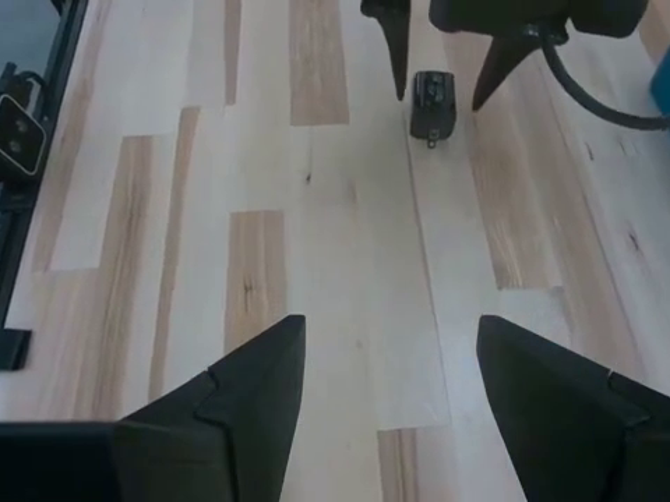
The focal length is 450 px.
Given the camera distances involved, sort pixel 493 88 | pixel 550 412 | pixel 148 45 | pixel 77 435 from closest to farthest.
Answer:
1. pixel 77 435
2. pixel 550 412
3. pixel 493 88
4. pixel 148 45

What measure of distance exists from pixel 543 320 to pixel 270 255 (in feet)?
0.606

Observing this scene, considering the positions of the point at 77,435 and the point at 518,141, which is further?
the point at 518,141

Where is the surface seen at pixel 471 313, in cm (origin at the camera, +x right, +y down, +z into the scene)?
(8.8, 4.0, 28.8)

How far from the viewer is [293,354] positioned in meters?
0.089

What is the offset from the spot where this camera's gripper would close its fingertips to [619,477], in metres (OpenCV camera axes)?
(0.023, 0.011, -0.051)

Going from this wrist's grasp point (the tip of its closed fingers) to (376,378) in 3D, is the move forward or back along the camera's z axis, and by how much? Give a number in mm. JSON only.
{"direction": "forward", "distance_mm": 164}

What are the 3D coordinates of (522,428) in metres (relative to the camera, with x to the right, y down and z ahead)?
(0.035, 0.034, 0.083)

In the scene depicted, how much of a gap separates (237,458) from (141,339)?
25.2 cm

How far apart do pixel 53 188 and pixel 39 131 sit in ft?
0.144

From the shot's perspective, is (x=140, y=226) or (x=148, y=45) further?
(x=148, y=45)

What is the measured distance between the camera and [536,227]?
31.4 cm

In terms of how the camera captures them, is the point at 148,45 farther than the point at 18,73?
Yes

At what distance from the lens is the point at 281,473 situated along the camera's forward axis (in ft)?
0.278

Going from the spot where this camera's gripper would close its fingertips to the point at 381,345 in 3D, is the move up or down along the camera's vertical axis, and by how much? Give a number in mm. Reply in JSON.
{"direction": "down", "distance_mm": 39}

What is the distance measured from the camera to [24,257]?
1.033ft

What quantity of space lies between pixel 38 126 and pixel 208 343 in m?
0.212

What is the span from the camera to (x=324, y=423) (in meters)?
0.262

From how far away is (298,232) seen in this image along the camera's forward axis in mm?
317

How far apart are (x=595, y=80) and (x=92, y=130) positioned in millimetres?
414

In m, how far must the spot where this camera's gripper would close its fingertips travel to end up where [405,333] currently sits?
0.181

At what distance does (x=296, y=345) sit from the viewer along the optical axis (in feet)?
0.299

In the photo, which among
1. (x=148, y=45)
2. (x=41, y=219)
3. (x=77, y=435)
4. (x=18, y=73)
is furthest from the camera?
(x=148, y=45)

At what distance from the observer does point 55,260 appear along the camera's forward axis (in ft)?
1.029

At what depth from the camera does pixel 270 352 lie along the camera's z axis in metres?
0.082

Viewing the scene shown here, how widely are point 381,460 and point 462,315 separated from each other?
0.333ft

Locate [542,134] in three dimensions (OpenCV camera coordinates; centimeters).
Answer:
(16.3, -9.1, 34.9)
